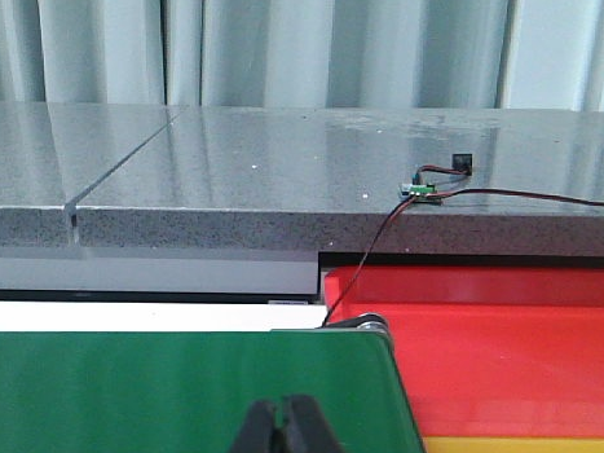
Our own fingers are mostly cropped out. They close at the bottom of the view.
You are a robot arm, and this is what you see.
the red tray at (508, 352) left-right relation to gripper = right
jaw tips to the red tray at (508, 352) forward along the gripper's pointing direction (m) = 0.367
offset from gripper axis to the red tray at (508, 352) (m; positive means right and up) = [0.181, -0.171]
